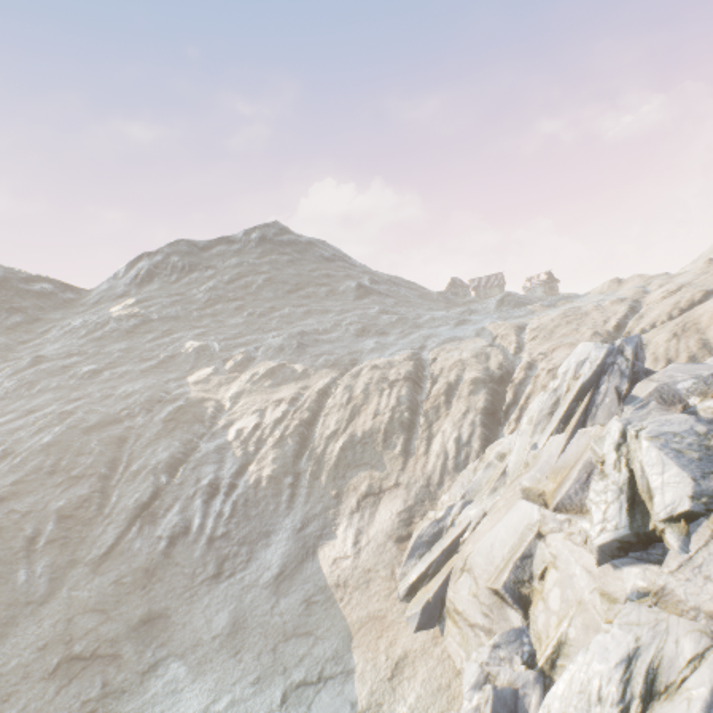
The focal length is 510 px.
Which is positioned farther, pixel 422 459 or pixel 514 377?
pixel 514 377

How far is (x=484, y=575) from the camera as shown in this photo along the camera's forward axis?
22.5m

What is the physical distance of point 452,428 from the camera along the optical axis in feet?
122

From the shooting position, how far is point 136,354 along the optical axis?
74.2 meters

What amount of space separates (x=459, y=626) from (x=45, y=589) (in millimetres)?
25950

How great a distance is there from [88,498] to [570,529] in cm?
3569

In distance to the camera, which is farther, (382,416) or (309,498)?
(382,416)

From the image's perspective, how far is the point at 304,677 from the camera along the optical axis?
904 inches

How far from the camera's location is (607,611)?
1645cm

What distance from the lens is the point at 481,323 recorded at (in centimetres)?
6607

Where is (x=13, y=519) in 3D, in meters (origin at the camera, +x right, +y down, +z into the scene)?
(-25.21, 12.04, 37.90)

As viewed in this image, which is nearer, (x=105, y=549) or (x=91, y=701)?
(x=91, y=701)

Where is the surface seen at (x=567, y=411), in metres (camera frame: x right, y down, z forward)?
(10.40, 2.73, 24.98)

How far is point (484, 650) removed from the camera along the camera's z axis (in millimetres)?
19234

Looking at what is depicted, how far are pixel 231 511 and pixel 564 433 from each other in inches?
914

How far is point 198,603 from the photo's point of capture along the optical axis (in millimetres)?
29538

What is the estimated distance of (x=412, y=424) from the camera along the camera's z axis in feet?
134

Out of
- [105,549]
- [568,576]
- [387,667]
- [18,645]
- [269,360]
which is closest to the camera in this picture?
[568,576]

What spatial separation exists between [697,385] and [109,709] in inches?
1144

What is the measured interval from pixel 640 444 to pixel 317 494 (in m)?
23.3

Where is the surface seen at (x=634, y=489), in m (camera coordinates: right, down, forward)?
(9.62, 4.62, 17.54)

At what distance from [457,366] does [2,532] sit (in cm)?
3726

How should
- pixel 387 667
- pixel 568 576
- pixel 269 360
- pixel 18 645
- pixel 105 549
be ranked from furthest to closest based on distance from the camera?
1. pixel 269 360
2. pixel 105 549
3. pixel 18 645
4. pixel 387 667
5. pixel 568 576
